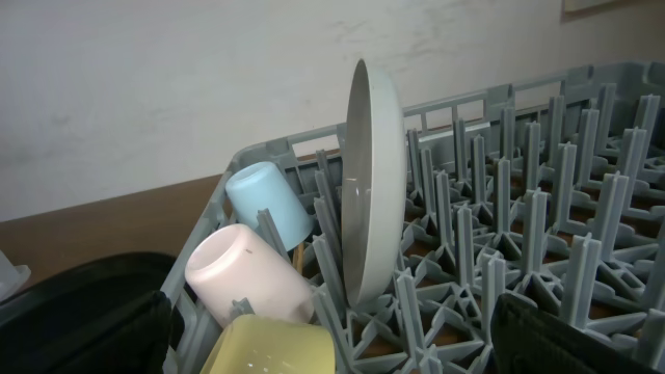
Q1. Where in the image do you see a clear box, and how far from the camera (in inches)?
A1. Not visible

Q2. How far off is point (277, 261) from whoever took this picture? Answer in inches. Round it.
A2. 10

Q3. I'd like the distance from the camera to point (433, 152). Answer in inches. Round it.
A3. 17

Q4. I want to know how far the rack near (540, 209) is from the camera. Answer in inches. Round it.
A4. 10

